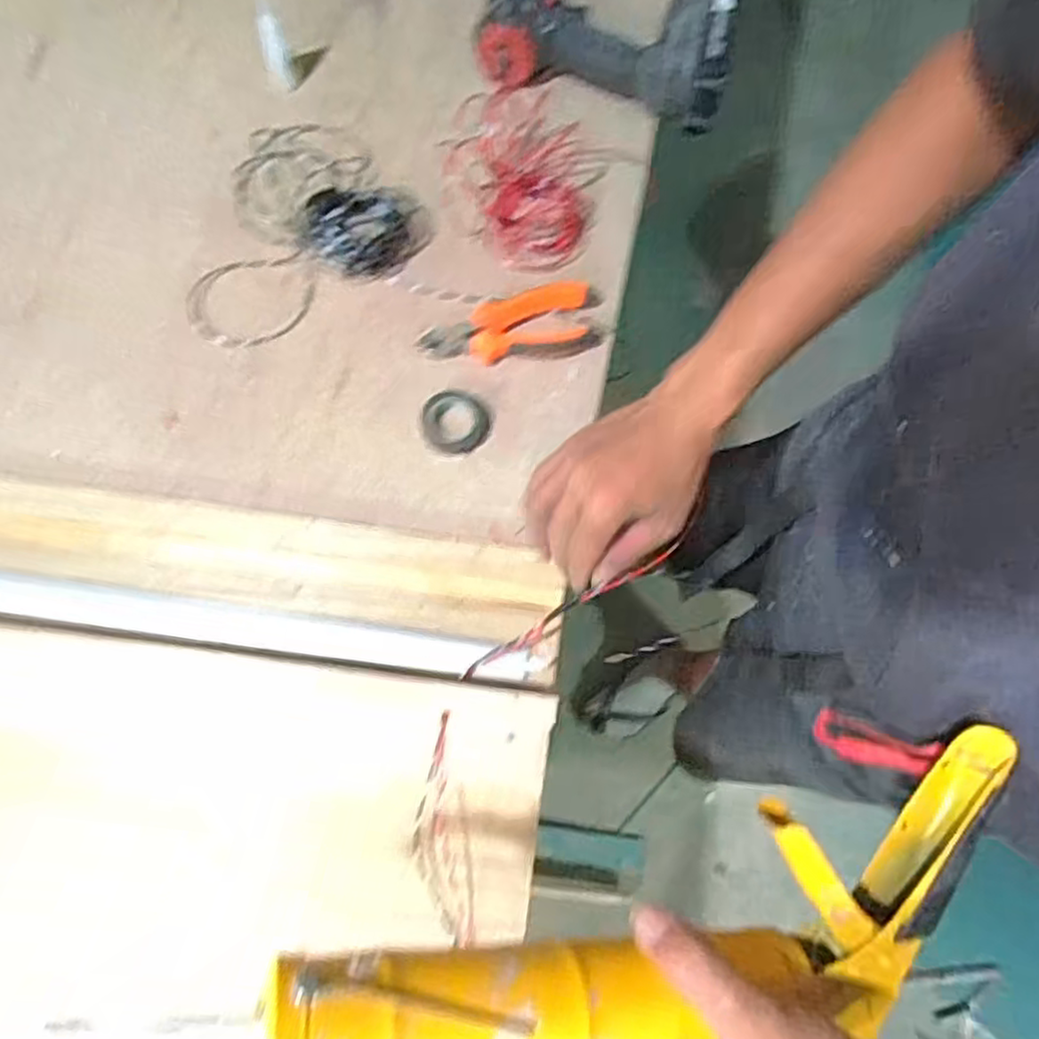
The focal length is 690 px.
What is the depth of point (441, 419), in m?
0.565
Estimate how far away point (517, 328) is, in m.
0.584
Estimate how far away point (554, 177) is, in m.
0.580
